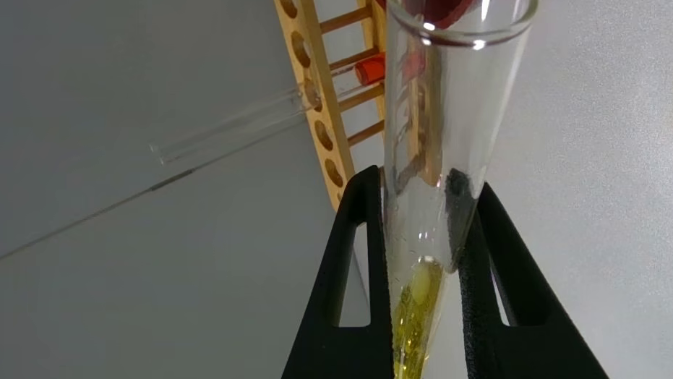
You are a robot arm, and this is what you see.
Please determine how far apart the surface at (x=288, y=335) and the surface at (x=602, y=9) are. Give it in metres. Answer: about 0.580 metres
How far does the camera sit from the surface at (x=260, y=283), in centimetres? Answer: about 61.6 centimetres
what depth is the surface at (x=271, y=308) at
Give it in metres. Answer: about 0.639 metres
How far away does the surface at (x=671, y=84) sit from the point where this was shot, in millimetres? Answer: about 192 millimetres
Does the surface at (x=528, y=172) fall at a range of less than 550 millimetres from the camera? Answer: yes
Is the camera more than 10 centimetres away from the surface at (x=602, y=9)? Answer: yes
